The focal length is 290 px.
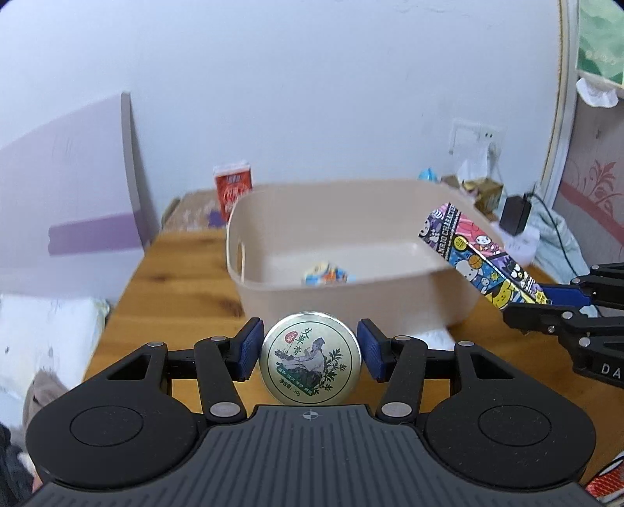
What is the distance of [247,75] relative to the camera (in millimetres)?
534

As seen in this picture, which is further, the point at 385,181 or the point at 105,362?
the point at 385,181

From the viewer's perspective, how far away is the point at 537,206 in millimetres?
664

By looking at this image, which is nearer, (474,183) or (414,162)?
(474,183)

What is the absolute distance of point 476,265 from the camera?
199mm

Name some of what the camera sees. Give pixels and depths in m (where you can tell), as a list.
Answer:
- red carton (233, 191)
- wooden table (175, 268): 0.434 m
- cartoon box (479, 257): 0.196 m
- lilac board (70, 203): 0.556 m
- small colourful packet (327, 273): 0.383 m
- round metal tin (311, 358): 0.125 m

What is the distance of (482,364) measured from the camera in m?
0.08

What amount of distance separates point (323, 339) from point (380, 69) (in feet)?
2.07

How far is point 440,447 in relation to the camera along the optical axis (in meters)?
0.04

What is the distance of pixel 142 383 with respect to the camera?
0.213 ft

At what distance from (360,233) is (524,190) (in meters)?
0.69

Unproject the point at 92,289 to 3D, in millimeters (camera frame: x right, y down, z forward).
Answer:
(-654, 102, 680)

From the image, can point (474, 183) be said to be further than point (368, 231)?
Yes

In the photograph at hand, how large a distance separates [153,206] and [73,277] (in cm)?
35.7

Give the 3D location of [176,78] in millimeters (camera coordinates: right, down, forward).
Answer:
(-306, -397, 514)

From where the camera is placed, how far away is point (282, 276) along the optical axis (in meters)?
0.41

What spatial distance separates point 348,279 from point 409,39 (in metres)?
0.55

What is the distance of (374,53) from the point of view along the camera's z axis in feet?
1.70
